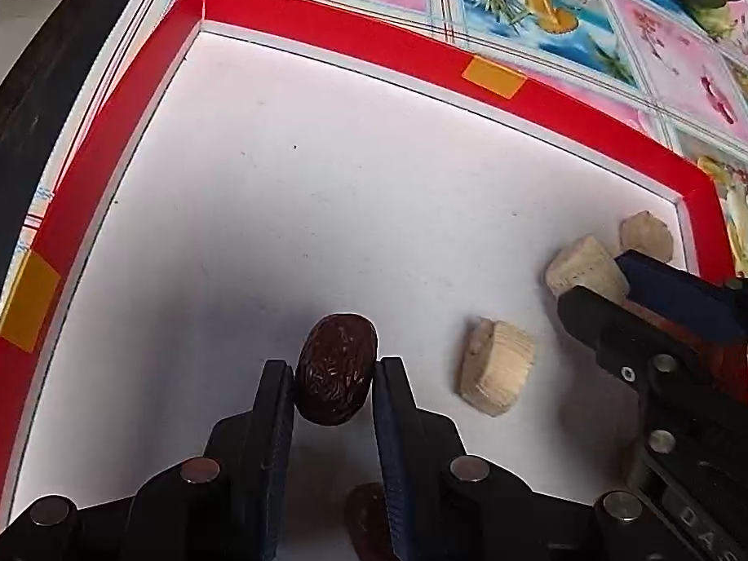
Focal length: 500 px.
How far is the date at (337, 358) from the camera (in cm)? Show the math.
Physical size ≈ 2.8 cm
Edges: (319, 424), (350, 313)
Apparent size = √((350 - 319)² + (424 - 313)²) = 115 px
Distance from the camera = focal length × physical size / apparent size = 500 × 2.8 / 115 = 12.2 cm
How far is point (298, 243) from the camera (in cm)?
16.1
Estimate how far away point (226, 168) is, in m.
0.167
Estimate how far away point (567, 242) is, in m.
0.187
